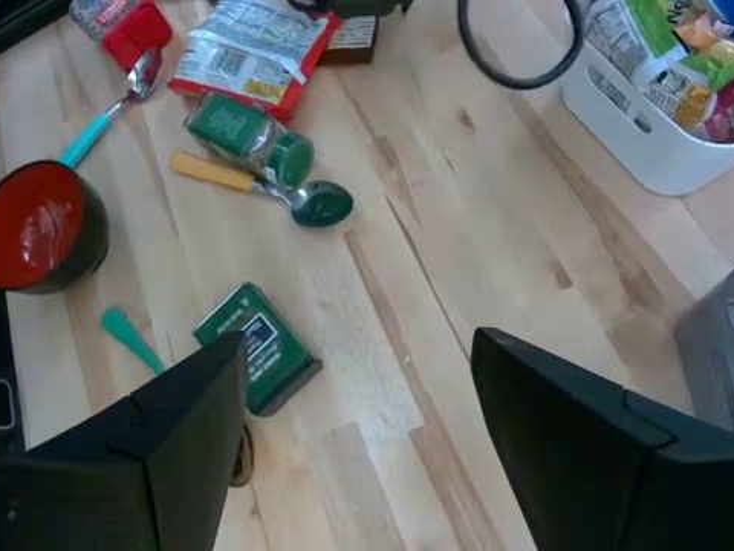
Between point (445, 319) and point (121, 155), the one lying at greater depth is point (121, 155).
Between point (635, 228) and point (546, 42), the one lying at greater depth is point (546, 42).
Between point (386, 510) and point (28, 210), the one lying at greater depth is point (28, 210).
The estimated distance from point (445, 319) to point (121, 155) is 34.5 cm.
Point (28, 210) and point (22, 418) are 18.0 cm apart.
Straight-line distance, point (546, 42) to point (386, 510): 37.4 cm.
